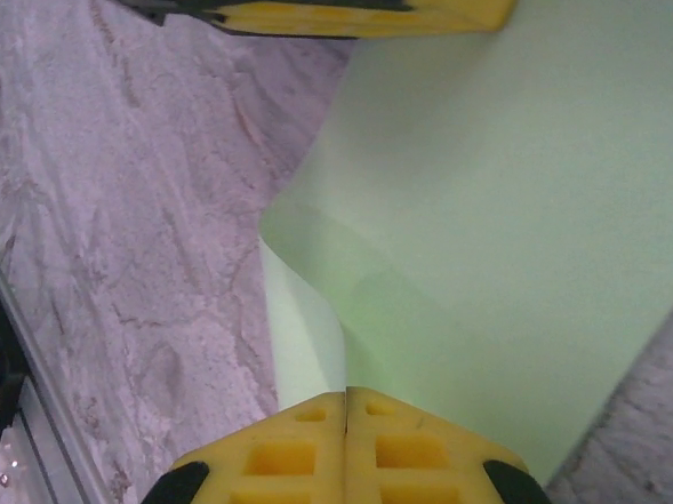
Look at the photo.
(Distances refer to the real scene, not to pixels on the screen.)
Going straight from the spot at [657, 265] to the spot at [211, 0] covers three inches.
A string stretched from the spot at [621, 16] to the spot at [248, 196] would measure four inches.
In this image, the depth of the spot at [149, 103] is roughly eight inches.
Looking through the camera, the spot at [211, 0] is about three inches away.
The spot at [621, 16] lies at roughly three inches from the camera.
From the viewpoint of this photo, the spot at [657, 265] is three inches away.
Along the camera's viewing axis, the spot at [248, 196] is six inches out.
